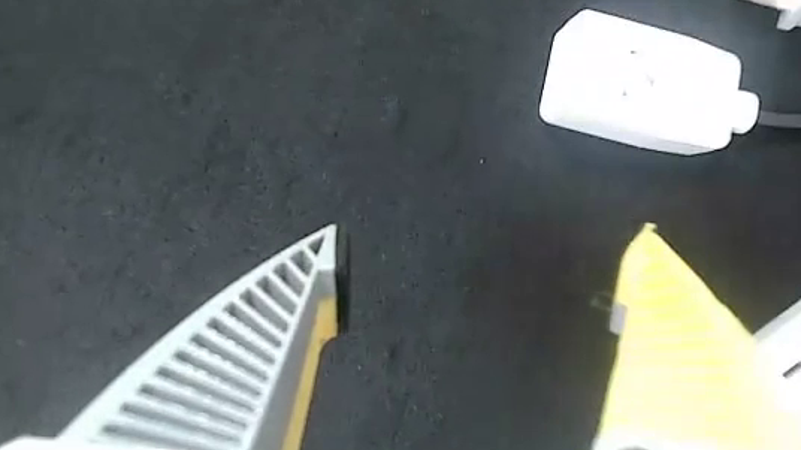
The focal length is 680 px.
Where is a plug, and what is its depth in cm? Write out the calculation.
Position in the image: (631, 82)
Edge pixels: (549, 61), (757, 116)
Apparent size = √((757 - 549)² + (116 - 61)²) = 215 px
Physical size ≈ 5.7 cm
Depth = focal length · physical size / apparent size = 680 · 5.7 / 215 = 18.0 cm
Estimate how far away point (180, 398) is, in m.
0.085
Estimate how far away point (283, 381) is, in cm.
9.2
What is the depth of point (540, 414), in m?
0.186
